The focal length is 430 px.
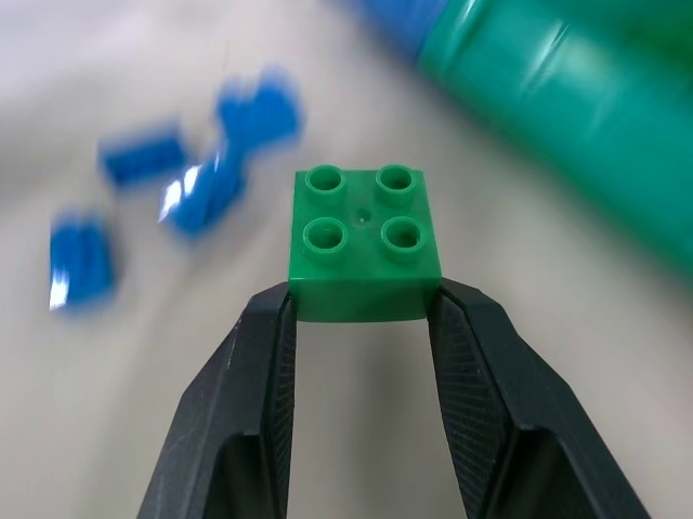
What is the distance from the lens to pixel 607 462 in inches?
2.14

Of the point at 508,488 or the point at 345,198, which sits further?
the point at 345,198

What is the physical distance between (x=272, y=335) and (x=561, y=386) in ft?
0.146

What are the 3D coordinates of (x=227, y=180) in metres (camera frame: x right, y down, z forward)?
(-0.041, -0.028, 0.155)

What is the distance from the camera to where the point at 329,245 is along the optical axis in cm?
9.3

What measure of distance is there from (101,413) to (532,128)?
140mm

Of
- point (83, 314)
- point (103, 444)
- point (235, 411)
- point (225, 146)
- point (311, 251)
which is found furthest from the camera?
point (225, 146)

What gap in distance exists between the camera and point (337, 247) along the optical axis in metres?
0.084

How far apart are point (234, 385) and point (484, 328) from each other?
0.041 m

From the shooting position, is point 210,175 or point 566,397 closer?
point 566,397

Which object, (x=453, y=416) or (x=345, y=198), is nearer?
(x=453, y=416)

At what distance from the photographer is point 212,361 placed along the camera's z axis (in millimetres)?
68

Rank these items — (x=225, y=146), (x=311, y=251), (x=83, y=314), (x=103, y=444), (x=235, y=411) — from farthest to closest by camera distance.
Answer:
(x=225, y=146) → (x=83, y=314) → (x=103, y=444) → (x=311, y=251) → (x=235, y=411)

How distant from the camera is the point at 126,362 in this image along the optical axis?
121 mm

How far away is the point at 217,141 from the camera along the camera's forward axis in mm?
182

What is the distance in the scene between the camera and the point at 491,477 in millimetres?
61

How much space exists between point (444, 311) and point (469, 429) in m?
0.023

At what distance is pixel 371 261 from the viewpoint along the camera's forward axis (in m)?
0.087

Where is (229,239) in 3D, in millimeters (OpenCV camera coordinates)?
(-38, -7, 147)

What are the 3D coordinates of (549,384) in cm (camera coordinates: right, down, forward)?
(3.0, 1.8, 6.1)

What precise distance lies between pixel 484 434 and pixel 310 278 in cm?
4.2

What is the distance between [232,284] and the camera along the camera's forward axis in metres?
0.135
